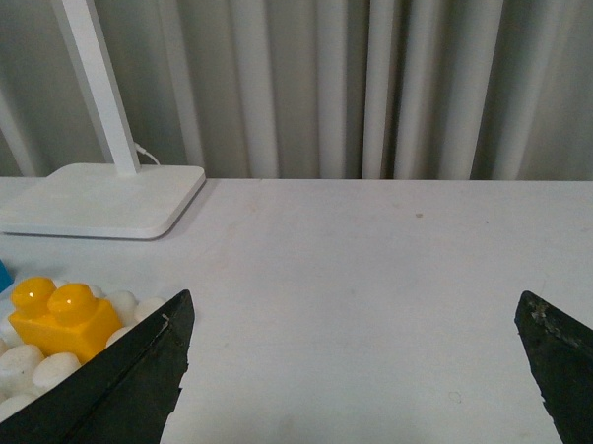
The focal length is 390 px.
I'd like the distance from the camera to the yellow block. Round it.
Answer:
25 cm.
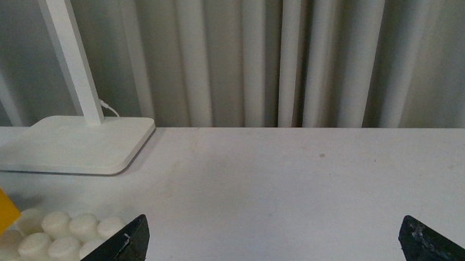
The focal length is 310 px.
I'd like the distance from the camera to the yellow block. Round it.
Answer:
26 cm.
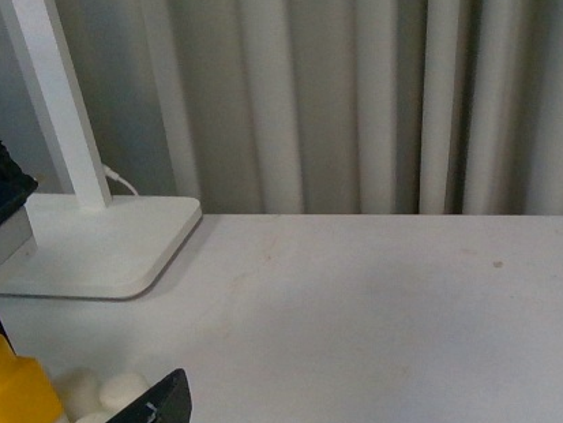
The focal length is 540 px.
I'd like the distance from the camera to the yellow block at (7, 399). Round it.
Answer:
25 cm.
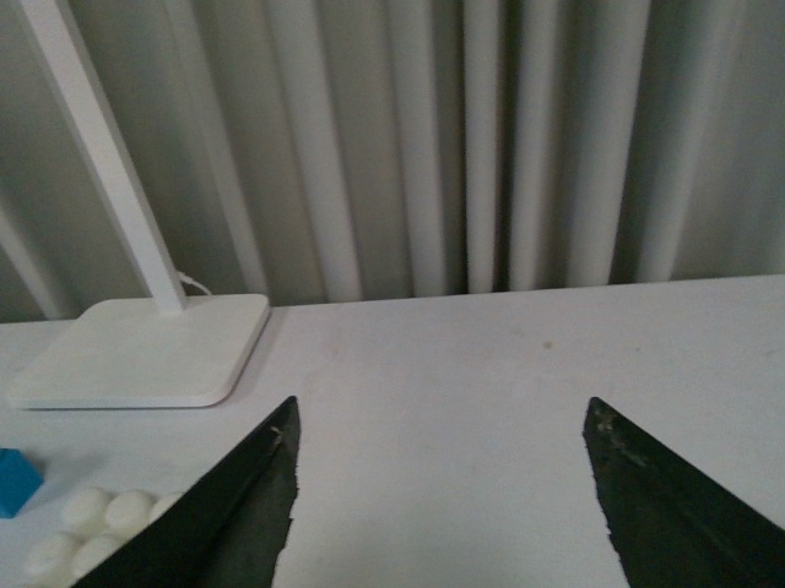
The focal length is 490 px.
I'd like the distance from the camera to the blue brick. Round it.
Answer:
35 cm.
